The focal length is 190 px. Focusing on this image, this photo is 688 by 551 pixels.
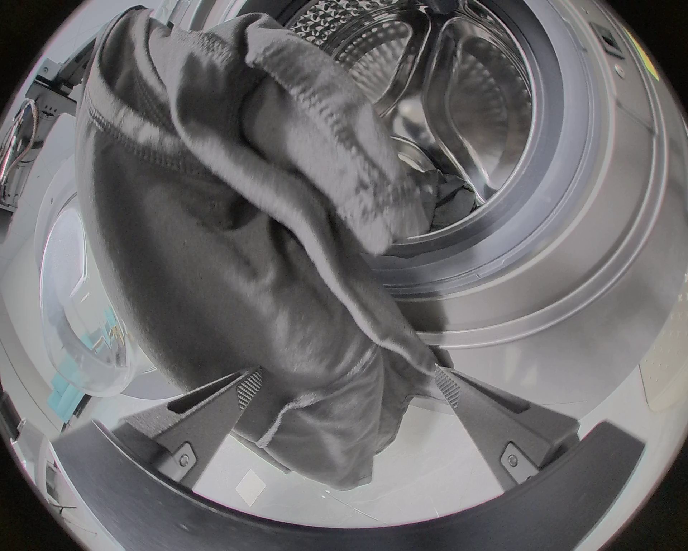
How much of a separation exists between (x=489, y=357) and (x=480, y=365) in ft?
0.065

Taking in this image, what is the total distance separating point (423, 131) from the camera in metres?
0.281

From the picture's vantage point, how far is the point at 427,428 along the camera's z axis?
0.899ft

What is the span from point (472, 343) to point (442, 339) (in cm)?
3.0

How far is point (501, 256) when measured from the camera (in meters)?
0.101

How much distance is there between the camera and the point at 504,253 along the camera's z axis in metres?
0.099

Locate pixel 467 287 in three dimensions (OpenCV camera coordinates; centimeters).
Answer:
(9.4, 1.0, 12.8)

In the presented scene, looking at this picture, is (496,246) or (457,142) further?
(457,142)

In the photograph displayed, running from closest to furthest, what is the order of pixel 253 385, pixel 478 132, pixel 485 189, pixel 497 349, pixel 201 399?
pixel 201 399 → pixel 253 385 → pixel 497 349 → pixel 478 132 → pixel 485 189

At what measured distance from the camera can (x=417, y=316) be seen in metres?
0.176

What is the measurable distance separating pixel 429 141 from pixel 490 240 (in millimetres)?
301

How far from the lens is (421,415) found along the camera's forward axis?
0.983 feet

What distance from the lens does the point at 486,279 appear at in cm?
11.6

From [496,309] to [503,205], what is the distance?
89 millimetres

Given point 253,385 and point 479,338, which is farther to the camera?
point 479,338

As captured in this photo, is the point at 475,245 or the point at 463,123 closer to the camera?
the point at 475,245

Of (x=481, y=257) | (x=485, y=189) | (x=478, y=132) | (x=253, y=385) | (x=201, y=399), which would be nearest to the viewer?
(x=201, y=399)

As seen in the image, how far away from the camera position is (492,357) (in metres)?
0.149

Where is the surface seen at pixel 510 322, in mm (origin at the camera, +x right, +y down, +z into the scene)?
(136, 40, 120)

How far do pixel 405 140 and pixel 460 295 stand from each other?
0.326 meters

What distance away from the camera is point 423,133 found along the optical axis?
28.5 cm

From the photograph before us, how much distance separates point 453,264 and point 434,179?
15.5cm

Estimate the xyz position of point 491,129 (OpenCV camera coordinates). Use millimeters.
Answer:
(263, -261, 224)
